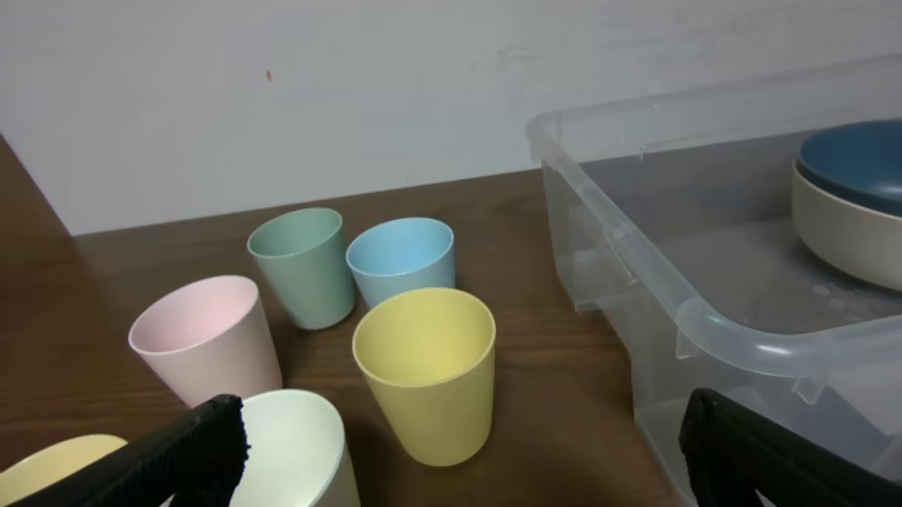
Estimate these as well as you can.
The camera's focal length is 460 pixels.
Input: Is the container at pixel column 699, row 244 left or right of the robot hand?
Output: Right
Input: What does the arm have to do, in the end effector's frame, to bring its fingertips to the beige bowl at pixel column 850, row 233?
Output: Right: 27.1 cm; down: 5.1 cm; forward: 21.4 cm
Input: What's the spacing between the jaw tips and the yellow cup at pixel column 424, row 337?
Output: Roughly 19.1 cm
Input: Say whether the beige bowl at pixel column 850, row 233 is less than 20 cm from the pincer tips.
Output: No
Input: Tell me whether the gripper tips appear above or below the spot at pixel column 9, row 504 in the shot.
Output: Above
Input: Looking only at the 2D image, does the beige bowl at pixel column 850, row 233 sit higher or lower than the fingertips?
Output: Higher
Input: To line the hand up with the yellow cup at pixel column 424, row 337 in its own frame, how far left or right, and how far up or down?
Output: Left: 1.8 cm; down: 9.9 cm
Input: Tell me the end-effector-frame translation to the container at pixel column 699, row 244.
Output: Right: 22.0 cm; down: 9.9 cm; forward: 30.0 cm
